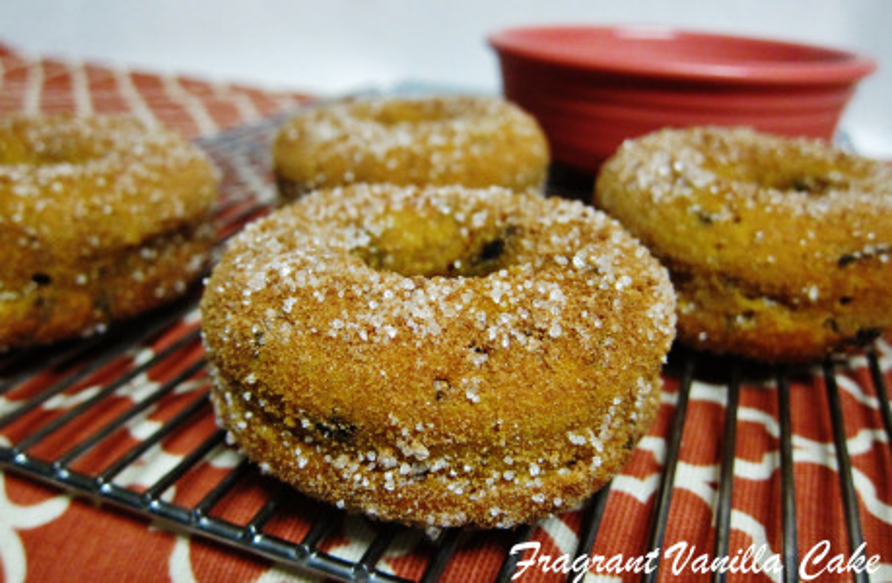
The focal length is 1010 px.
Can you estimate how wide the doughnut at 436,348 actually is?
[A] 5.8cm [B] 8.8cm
B
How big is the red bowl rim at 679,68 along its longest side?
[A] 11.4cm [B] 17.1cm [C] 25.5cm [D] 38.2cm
A
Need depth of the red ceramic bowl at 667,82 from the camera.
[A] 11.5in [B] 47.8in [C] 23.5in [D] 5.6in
A
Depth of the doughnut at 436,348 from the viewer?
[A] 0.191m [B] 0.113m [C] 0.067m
A
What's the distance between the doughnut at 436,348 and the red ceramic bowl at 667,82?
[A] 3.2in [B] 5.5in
B
